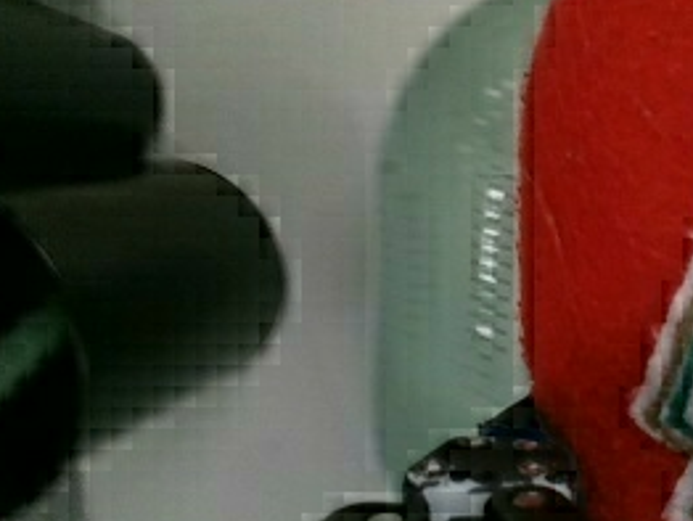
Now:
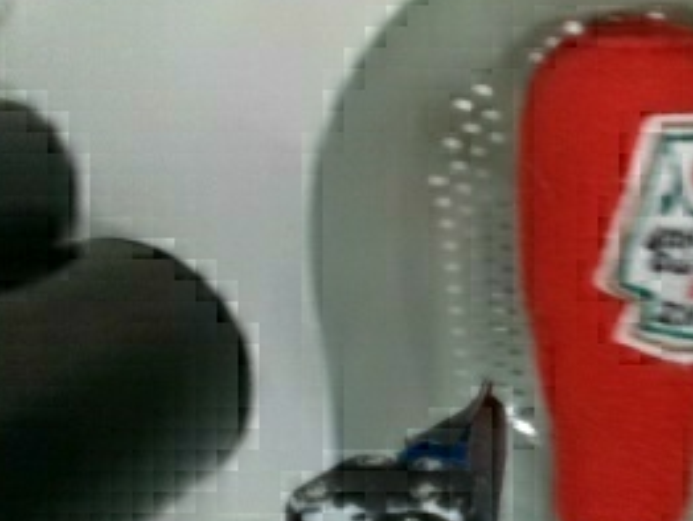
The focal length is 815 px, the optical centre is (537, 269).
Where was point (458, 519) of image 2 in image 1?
on the gripper
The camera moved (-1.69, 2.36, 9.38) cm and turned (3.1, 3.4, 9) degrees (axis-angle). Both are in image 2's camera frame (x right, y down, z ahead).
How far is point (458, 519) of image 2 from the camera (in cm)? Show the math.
Same point in image 1: it moves with the camera, so can't triangulate
Depth ≈ 10.9 cm
